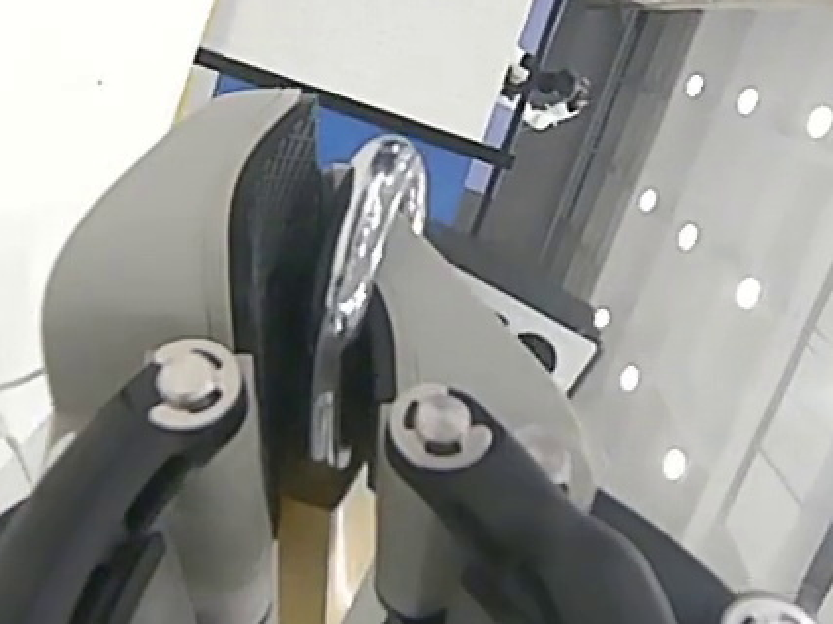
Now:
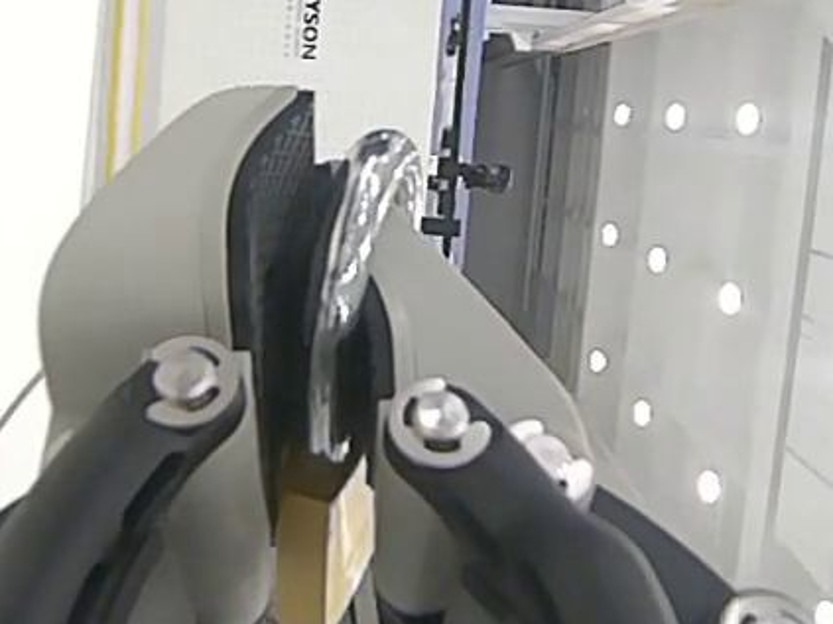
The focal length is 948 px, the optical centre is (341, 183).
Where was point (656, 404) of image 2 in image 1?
[646, 373]
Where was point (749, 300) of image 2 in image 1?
[766, 299]
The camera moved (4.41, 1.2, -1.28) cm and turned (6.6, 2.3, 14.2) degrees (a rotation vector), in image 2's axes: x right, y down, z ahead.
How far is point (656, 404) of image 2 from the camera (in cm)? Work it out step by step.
Match in image 1: (646, 373)
Lens distortion: small
Corrected for the turn = (646, 373) rotated by (-6.6, -2.3, -14.2) degrees = (663, 407)
Parallax in x = 663 − 656 = 7 px, too small to triangulate
Estimated depth ≈ 625.8 cm
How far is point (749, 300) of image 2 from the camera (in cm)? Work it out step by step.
Match in image 1: (766, 299)
Lens distortion: small
Corrected for the turn = (766, 299) rotated by (-6.6, -2.3, -14.2) degrees = (756, 304)
Parallax in x = 756 − 749 = 7 px, too small to triangulate
Estimated depth ≈ 540.8 cm
